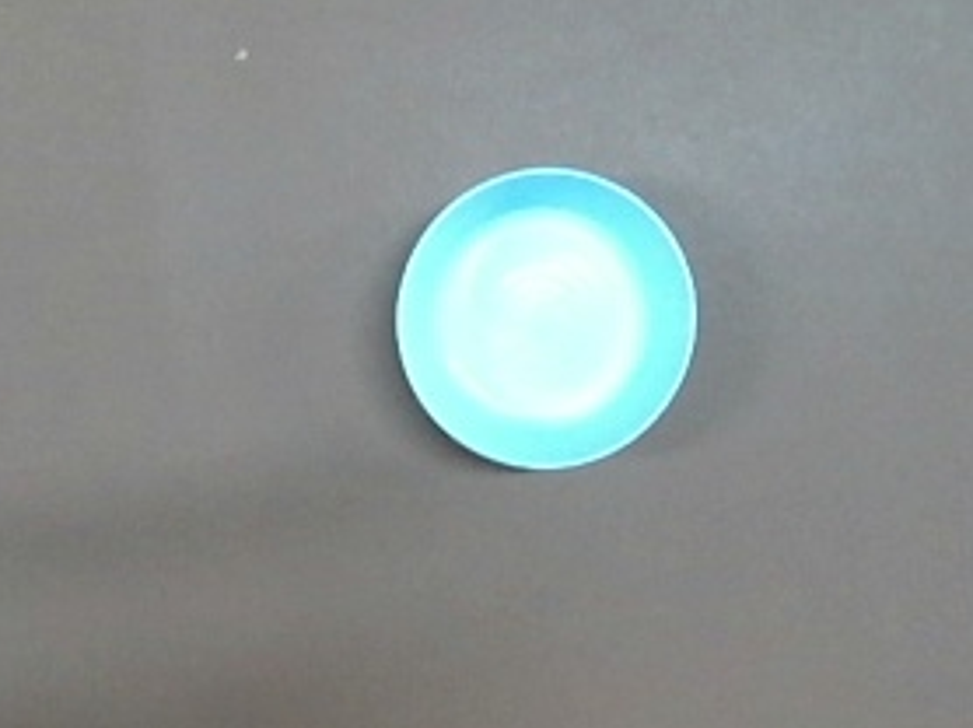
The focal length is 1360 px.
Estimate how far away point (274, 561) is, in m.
0.612
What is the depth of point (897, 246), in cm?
57.6
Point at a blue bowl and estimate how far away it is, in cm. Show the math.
Location: (551, 316)
Endpoints: (438, 427), (653, 212)
Size in pixels = √((653 - 438)² + (427 - 212)²) = 304 px
True size ≈ 12.6 cm
Distance from the camera = focal length · true size / size in pixels = 1360 · 12.6 / 304 = 56.4 cm
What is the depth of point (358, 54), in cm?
57.2
